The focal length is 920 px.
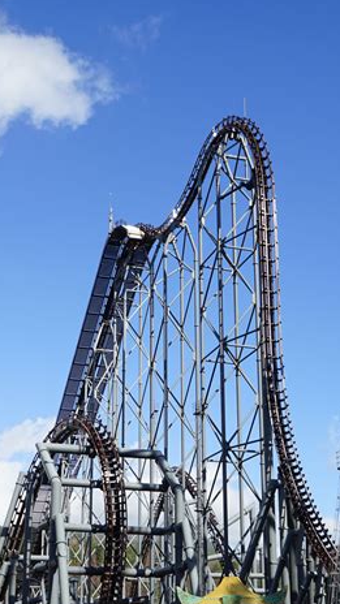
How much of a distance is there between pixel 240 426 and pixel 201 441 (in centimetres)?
199

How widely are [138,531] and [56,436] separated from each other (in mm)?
9002

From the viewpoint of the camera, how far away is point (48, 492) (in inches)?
1872

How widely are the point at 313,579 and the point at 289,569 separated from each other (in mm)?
982

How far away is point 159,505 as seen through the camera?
4751 cm

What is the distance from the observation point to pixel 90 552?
145 feet

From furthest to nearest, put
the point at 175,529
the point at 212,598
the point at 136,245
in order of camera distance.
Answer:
1. the point at 136,245
2. the point at 175,529
3. the point at 212,598

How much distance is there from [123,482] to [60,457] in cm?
1204

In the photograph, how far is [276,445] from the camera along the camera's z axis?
34381 mm

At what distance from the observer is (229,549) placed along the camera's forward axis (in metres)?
35.9

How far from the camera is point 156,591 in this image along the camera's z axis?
46807 mm

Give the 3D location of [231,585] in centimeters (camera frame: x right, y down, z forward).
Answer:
(209, 963, 3075)

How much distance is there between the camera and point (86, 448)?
42.6 metres

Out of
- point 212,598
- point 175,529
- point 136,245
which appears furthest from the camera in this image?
point 136,245

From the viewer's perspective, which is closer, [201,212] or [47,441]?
[201,212]

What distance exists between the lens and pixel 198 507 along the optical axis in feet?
118

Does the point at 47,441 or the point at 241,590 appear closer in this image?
the point at 241,590

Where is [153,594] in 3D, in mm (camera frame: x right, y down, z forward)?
(-869, 15098, 46608)

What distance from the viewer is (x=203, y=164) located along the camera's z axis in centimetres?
4103

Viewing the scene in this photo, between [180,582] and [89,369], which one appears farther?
[89,369]

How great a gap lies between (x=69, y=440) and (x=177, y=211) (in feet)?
52.0

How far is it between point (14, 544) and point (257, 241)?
2229 cm

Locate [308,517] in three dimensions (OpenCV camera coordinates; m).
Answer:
(4.96, 7.73, 32.68)
